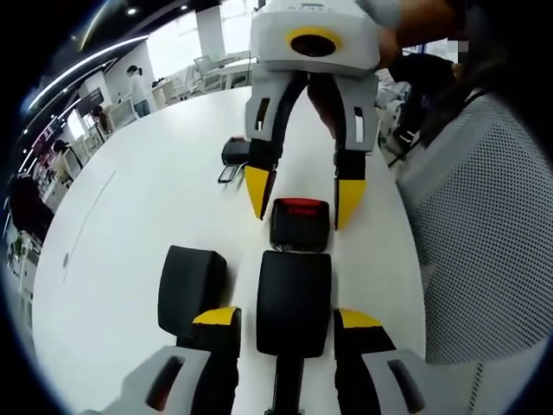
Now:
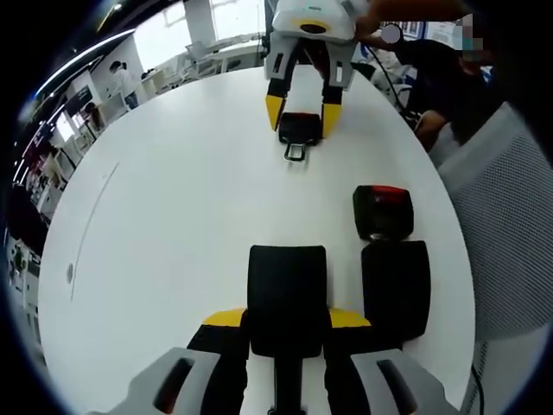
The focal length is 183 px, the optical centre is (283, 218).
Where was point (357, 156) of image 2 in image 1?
[301, 169]
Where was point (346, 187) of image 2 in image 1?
hidden
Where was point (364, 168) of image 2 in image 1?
[305, 180]
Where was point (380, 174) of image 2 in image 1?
[321, 185]
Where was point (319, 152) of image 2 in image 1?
hidden
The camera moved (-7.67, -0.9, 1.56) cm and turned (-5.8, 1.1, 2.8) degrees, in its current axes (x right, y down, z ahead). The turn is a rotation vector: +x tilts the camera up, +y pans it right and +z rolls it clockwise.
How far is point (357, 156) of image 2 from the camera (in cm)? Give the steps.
In image 1: (301, 169)
Lens distortion: too large to triangulate
Depth ≈ 20.6 cm
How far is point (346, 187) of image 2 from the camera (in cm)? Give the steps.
In image 1: hidden, so can't triangulate
Depth ≈ 18.4 cm
